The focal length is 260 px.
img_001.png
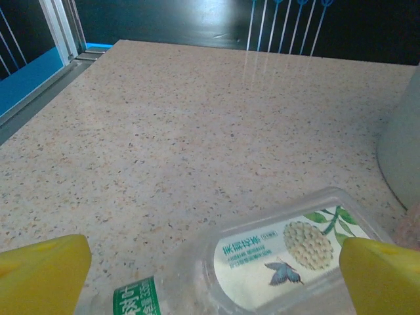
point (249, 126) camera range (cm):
28.2
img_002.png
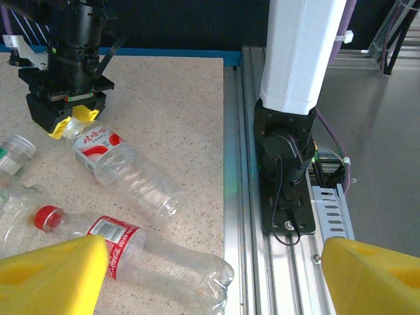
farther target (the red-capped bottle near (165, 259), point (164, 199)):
point (164, 199)
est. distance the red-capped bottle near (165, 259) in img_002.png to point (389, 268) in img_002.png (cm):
24.6
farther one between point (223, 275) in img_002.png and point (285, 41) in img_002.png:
point (223, 275) in img_002.png
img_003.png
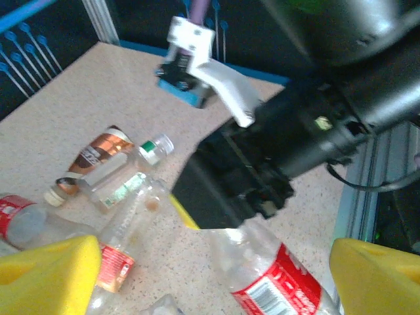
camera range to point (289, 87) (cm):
15.6
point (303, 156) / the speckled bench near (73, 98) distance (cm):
59.3
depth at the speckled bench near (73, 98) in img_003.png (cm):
59.2
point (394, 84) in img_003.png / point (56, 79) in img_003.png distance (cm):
72.4
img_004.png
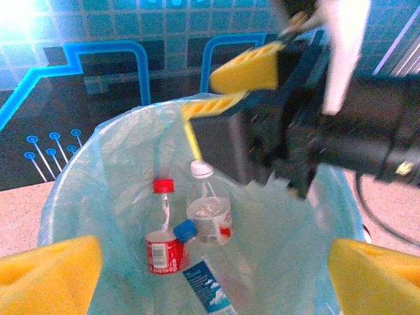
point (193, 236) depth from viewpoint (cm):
37.4
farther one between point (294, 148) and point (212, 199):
point (212, 199)
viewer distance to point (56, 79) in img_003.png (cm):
64.1
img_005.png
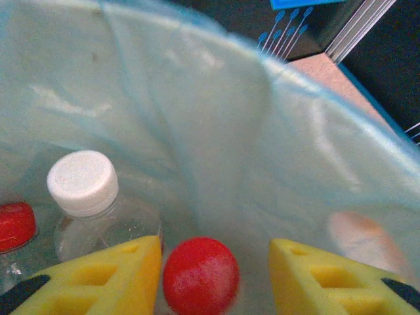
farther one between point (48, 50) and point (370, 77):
point (370, 77)
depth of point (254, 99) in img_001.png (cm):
32.5
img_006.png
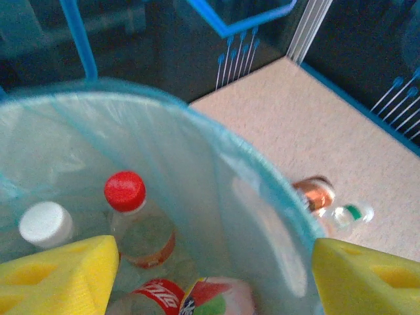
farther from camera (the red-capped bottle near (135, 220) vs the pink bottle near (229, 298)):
red-capped bottle
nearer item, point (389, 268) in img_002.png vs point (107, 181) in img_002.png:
point (389, 268) in img_002.png
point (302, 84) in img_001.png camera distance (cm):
36.1
